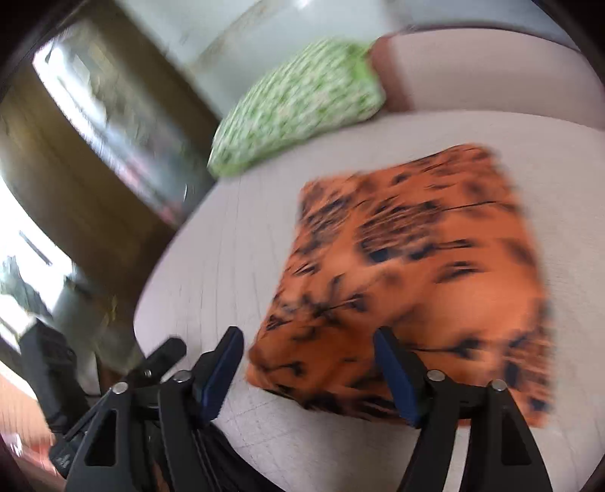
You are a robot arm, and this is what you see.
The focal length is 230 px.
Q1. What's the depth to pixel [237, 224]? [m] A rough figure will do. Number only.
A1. 0.43

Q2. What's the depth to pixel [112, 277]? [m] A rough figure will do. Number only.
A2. 0.76

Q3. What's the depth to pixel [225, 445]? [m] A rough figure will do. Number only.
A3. 0.17

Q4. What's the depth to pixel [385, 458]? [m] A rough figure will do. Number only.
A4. 0.11

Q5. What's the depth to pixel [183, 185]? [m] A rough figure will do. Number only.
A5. 0.97

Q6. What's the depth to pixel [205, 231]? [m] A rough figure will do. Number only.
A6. 0.49

